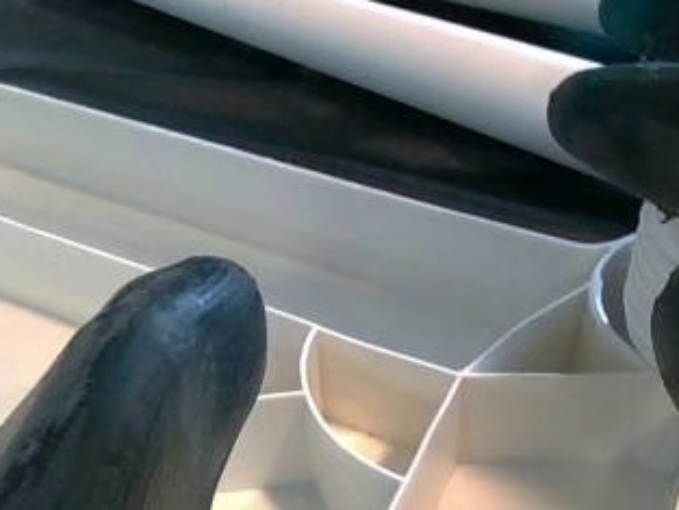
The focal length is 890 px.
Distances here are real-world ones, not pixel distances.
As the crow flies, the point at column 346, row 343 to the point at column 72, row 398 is 14.6 cm.
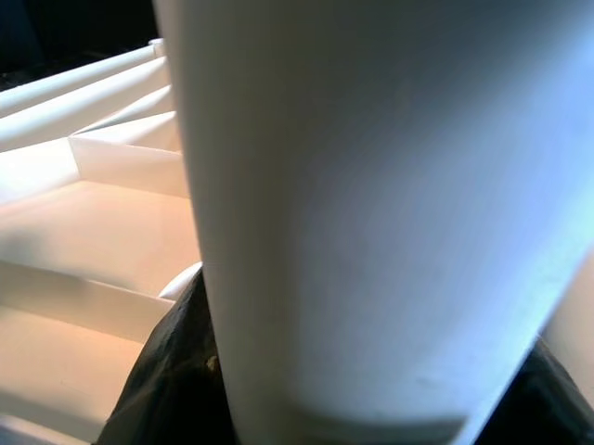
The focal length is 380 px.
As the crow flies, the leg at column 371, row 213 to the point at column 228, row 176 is 2.0 cm.
